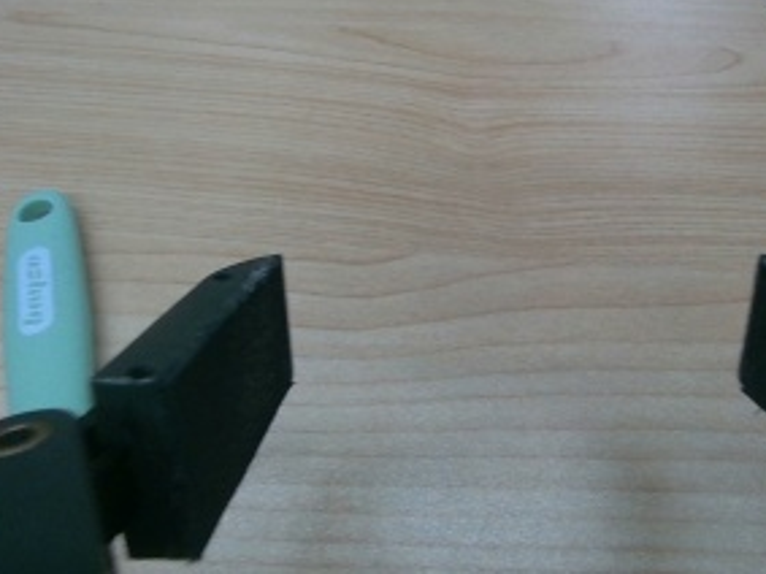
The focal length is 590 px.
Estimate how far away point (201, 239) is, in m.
0.152
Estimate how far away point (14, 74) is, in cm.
18.7
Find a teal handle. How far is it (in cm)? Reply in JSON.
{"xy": [47, 315], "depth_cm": 12.9}
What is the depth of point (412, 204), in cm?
16.1
